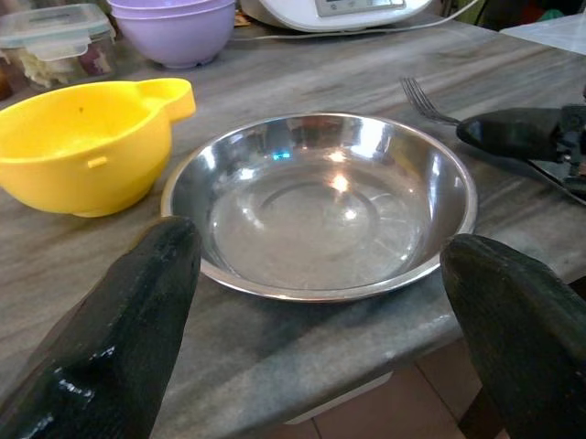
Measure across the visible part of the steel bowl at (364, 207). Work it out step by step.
Physical size ~ 15.1 cm
Endpoints: (162, 207), (476, 207)
Size in pixels = 476 - 162 = 314 px
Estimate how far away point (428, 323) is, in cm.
16.3
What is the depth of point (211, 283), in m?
0.185
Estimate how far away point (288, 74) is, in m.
0.406
